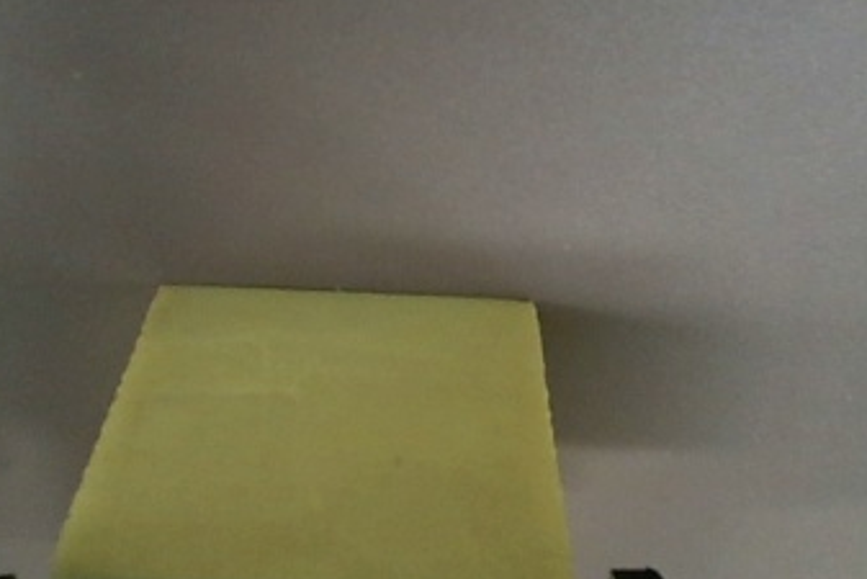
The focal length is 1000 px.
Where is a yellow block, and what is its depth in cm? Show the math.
Pixel: (312, 577)
Endpoints: (57, 562), (569, 562)
Size in the image = 569 - 57 = 512 px
Real size: about 6.0 cm
Depth = focal length * real size / size in the image = 1000 * 6.0 / 512 = 11.7 cm
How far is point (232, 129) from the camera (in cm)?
15.0
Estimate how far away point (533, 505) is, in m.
0.12
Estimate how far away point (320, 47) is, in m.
0.14
